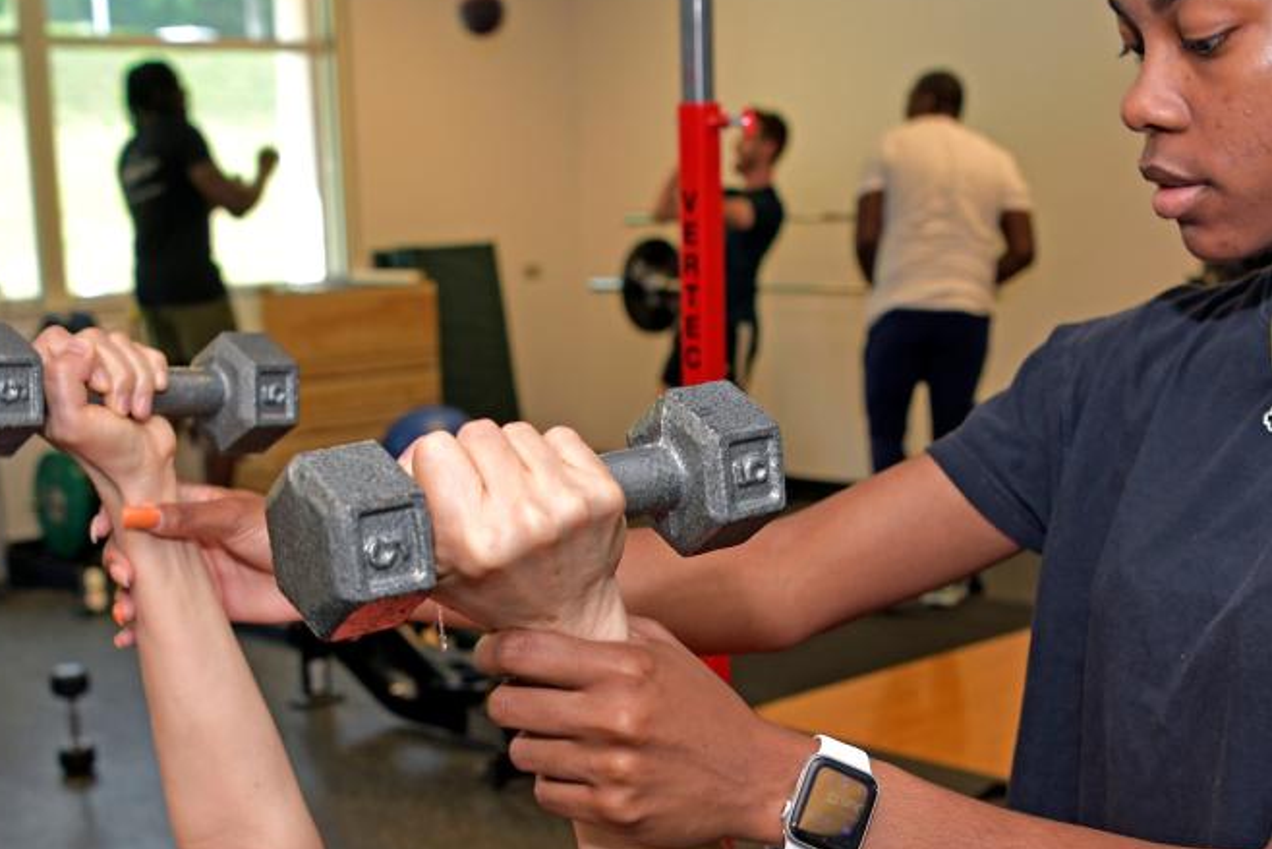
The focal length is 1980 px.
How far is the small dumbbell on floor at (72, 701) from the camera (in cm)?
478.5
